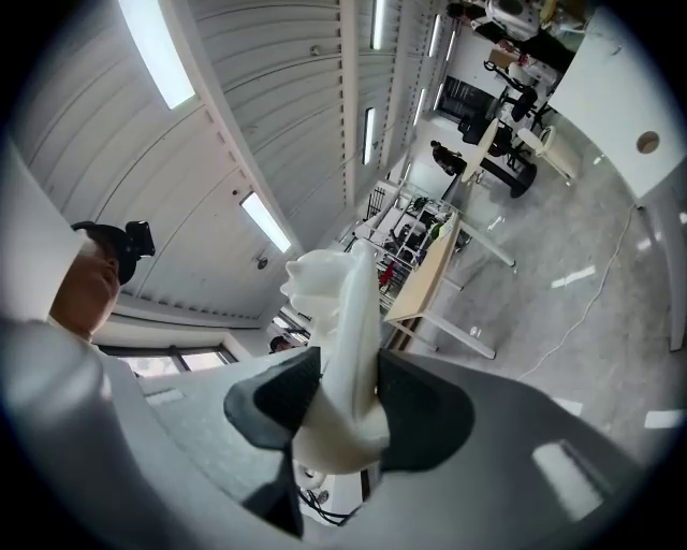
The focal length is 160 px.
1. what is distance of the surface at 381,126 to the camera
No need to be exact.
309 centimetres.
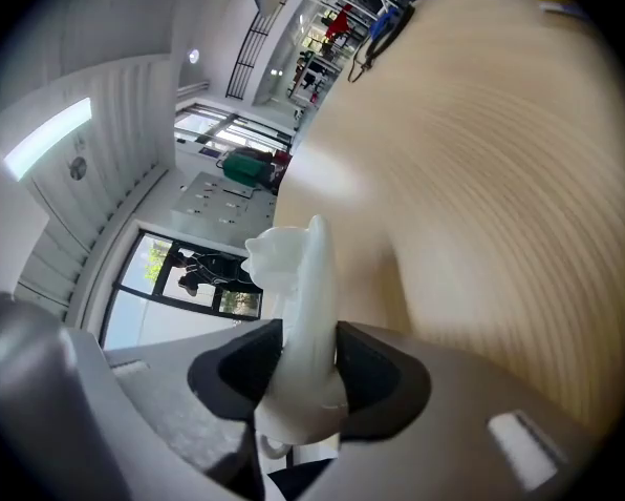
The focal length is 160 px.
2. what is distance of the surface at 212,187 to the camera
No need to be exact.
185 centimetres.
